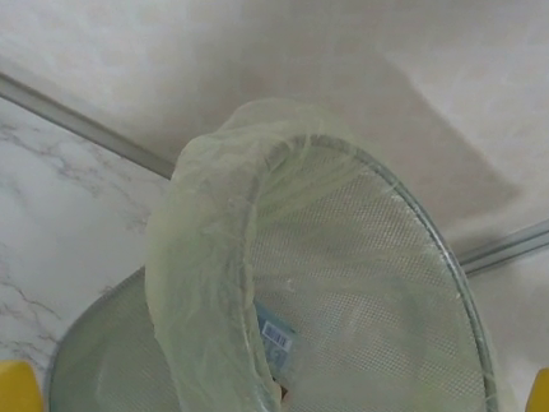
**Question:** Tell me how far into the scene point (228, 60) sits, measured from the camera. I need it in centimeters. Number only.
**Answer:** 51.6

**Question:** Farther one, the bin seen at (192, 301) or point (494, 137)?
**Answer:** point (494, 137)

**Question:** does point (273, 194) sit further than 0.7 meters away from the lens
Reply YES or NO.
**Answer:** NO.

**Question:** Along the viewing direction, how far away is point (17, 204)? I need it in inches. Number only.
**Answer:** 18.4

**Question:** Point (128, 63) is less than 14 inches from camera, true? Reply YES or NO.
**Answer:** NO.

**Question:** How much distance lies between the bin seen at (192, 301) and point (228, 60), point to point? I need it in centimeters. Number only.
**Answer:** 34.0

